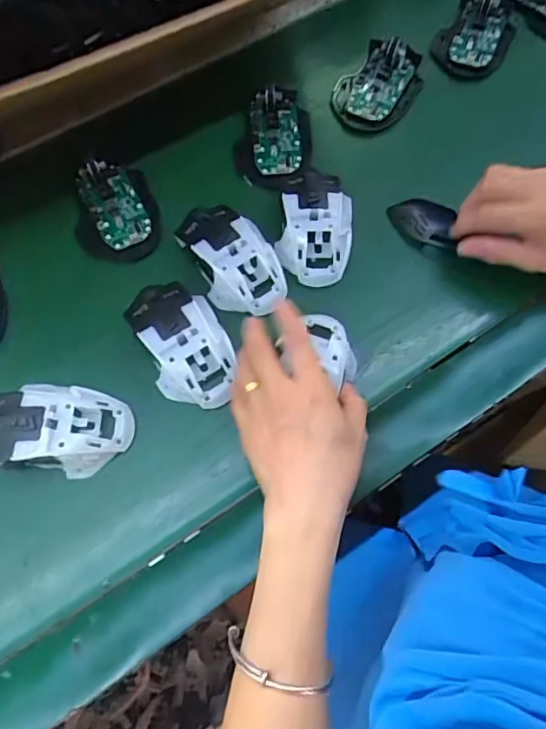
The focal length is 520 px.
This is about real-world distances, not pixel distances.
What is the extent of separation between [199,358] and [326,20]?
19.68 inches

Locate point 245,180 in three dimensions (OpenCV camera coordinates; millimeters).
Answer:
(-26, -176, 496)

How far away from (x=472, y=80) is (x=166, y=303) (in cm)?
40.7

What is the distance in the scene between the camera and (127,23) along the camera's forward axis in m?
0.44

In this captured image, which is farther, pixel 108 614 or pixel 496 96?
pixel 496 96

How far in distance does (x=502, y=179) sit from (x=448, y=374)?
6.24 inches

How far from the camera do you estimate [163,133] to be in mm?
952

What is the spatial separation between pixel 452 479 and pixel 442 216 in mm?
231

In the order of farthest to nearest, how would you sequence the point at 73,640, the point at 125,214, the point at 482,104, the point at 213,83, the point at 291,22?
the point at 213,83, the point at 291,22, the point at 482,104, the point at 125,214, the point at 73,640

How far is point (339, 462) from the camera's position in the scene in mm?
322

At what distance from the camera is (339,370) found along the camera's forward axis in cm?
39.0

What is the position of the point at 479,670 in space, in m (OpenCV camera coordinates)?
(0.081, 0.120, 0.204)

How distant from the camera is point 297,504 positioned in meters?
0.32

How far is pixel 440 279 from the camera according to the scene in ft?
1.49

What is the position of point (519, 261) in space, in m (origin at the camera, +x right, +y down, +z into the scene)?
(0.200, -0.084, 0.421)

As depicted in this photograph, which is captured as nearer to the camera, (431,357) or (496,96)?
(431,357)

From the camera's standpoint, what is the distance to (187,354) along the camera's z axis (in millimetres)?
396

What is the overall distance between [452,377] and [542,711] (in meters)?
0.28

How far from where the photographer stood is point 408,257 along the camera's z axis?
1.510ft

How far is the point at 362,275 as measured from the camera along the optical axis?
46.0cm

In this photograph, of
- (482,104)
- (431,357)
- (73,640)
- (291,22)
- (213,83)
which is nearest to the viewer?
(73,640)

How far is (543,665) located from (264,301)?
1.025ft

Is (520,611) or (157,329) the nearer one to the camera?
(520,611)
